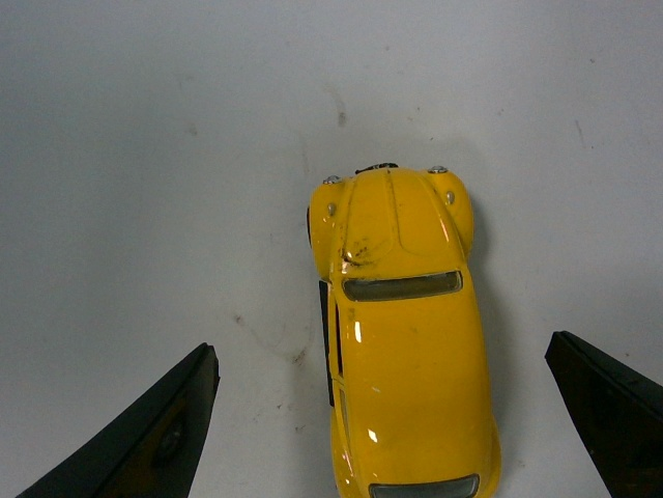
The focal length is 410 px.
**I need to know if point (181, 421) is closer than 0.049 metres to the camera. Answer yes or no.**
no

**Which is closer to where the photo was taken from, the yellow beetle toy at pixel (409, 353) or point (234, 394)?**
the yellow beetle toy at pixel (409, 353)

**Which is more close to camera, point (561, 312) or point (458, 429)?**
point (458, 429)

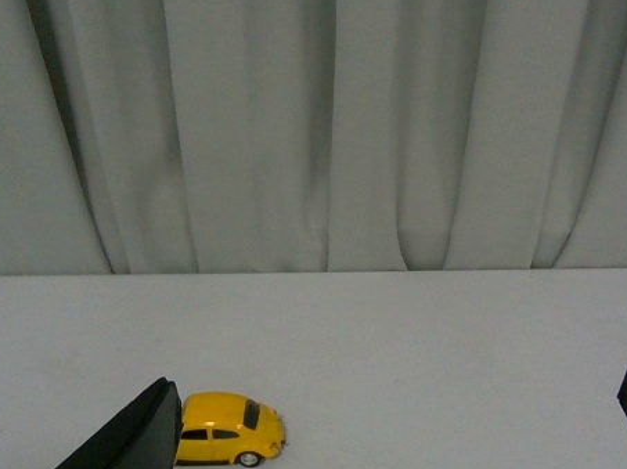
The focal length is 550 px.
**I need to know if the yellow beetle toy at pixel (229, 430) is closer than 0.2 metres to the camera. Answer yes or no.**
no

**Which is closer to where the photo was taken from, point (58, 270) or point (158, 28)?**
point (158, 28)

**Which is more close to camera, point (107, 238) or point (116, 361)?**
point (116, 361)

